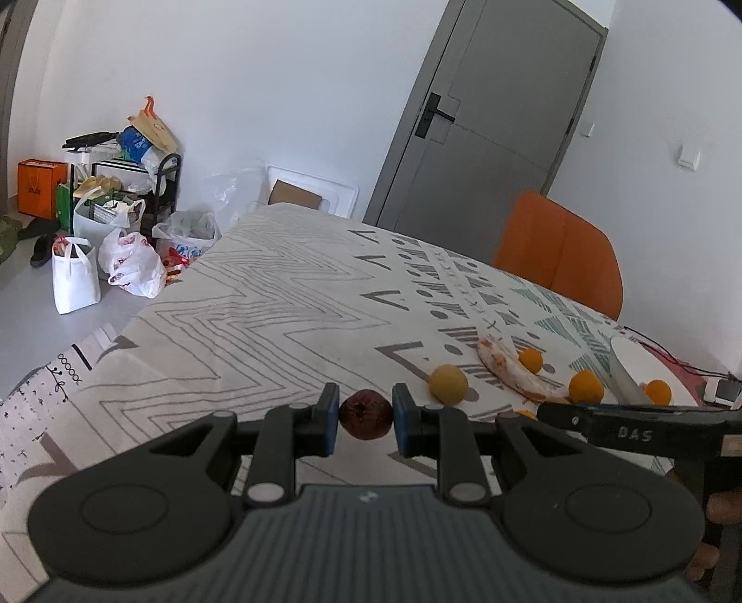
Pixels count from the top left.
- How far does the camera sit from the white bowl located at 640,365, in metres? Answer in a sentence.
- The range from the camera to the white bowl located at 640,365 is 0.378 metres.
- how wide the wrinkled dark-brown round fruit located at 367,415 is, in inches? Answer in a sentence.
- The breadth of the wrinkled dark-brown round fruit located at 367,415 is about 0.8 inches.
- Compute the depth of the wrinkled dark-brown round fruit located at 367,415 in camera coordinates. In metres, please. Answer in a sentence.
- The wrinkled dark-brown round fruit located at 367,415 appears at a camera distance of 0.128 metres.
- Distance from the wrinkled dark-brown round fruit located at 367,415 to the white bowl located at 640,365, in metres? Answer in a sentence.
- A string stretched from the white bowl located at 640,365 to the wrinkled dark-brown round fruit located at 367,415 would measure 0.466 metres.
